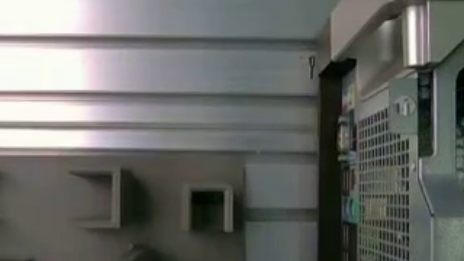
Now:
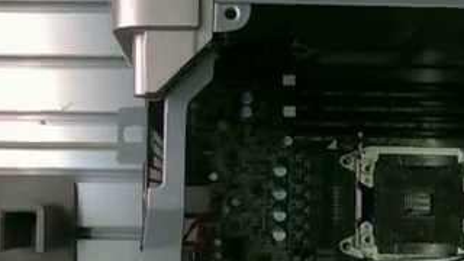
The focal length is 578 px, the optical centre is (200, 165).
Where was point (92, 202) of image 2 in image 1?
[260, 183]
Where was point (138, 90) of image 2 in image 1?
[412, 61]
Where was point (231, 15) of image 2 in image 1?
out of view
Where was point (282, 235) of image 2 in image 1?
hidden
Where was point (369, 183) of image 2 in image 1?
out of view
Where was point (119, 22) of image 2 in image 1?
out of view
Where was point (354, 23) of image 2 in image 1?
out of view
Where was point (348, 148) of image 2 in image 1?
out of view
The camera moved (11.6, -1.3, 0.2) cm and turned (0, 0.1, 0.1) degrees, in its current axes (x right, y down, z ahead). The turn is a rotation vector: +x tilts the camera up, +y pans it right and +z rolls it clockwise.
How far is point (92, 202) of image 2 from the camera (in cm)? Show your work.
Match in image 1: (260, 183)
Lens distortion: small
Without the rotation = (260, 183) rotated by (0, -0.1, -0.1) degrees = (259, 183)
Parallax in x = 259 − 92 = 167 px
Pixels from centre = 259 − 200 = 59 px
Depth = (focal length × move right − pixels from centre × move ahead) / parallax = (578 × 11.6 − 59 × 0.2) / 167 = (6704.8 − 11.8) / 167 = 6693 / 167 = 40.1 cm
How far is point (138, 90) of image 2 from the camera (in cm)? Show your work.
Match in image 1: (412, 61)
Lens distortion: small
Without the rotation = (412, 61) rotated by (0, -0.1, -0.1) degrees = (411, 61)
Parallax in x = 411 − 138 = 273 px
Pixels from centre = 411 − 200 = 211 px
Depth = (focal length × move right − pixels from centre × move ahead) / parallax = (578 × 11.6 − 211 × 0.2) / 273 = (6704.8 − 42.2) / 273 = 6662.6 / 273 = 24.4 cm
